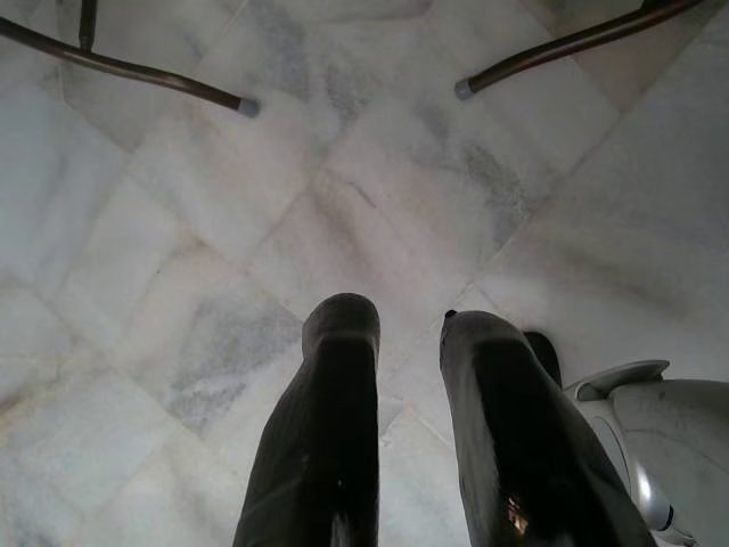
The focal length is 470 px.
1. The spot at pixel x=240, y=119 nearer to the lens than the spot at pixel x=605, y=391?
no
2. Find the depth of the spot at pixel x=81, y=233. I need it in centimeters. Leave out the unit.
81.7
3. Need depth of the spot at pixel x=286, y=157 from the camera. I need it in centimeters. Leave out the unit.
73.4
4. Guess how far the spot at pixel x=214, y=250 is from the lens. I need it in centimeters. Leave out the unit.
75.5
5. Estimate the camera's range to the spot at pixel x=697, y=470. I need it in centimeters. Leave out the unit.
23.3
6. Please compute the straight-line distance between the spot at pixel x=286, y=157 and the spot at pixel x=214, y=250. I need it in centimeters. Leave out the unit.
18.9
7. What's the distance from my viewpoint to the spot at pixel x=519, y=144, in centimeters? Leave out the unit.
66.3
